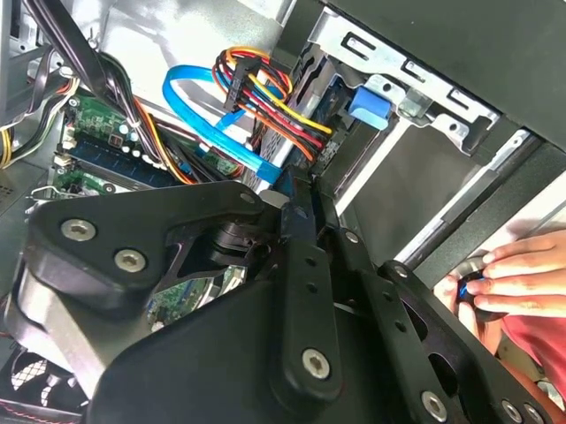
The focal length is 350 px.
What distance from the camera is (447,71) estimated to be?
4.87 inches

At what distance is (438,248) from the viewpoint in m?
0.17

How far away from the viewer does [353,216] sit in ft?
0.96

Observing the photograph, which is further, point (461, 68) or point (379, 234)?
point (379, 234)

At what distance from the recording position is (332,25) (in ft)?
0.39

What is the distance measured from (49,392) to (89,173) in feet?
0.66

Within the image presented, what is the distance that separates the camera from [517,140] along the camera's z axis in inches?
5.75

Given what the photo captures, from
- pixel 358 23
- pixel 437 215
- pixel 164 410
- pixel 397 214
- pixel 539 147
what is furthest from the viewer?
pixel 397 214

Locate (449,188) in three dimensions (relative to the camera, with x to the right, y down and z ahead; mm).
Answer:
(93, -12, 193)

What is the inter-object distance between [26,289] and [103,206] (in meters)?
0.02

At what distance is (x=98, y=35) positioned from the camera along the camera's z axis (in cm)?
26.6

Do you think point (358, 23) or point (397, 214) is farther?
point (397, 214)

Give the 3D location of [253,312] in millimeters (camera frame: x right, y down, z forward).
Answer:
(-6, 22, 76)

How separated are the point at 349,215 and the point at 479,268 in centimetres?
21.9

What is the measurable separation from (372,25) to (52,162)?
327mm

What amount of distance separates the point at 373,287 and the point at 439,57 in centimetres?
8.5

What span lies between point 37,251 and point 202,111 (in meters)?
0.27

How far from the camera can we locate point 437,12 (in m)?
0.11

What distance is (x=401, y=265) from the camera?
0.403 ft

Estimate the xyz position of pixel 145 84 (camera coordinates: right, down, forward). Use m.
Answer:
(-0.116, -0.107, 0.297)

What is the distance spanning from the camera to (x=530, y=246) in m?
0.39

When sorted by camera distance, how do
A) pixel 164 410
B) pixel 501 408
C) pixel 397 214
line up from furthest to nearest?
pixel 397 214
pixel 501 408
pixel 164 410

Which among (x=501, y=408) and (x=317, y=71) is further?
(x=317, y=71)
